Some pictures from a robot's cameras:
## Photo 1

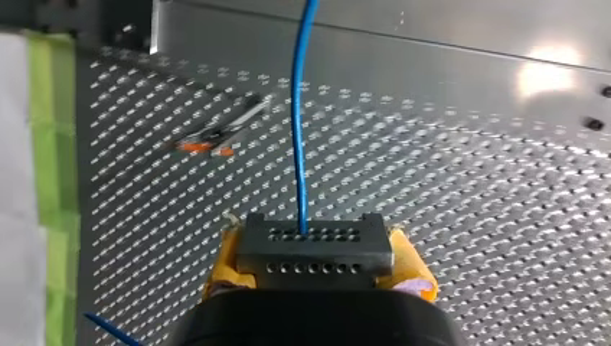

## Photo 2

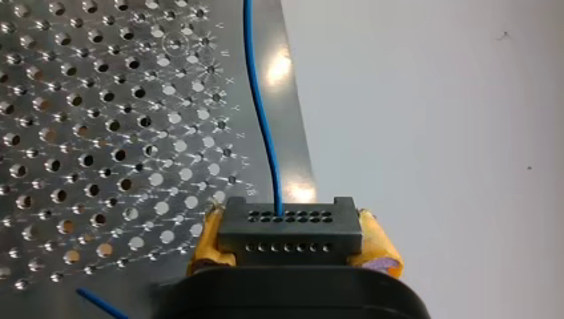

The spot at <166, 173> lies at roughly 27.5 centimetres from the camera.
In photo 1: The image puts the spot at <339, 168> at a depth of 43.6 centimetres.
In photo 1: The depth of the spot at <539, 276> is 44.6 centimetres.
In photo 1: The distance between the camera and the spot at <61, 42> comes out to 43.1 centimetres.
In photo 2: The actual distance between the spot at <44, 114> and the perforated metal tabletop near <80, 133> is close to 2.4 centimetres.
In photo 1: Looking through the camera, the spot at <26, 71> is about 44.7 centimetres away.
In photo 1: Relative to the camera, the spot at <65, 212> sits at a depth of 49.8 centimetres.
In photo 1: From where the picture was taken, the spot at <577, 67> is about 37.8 centimetres away.
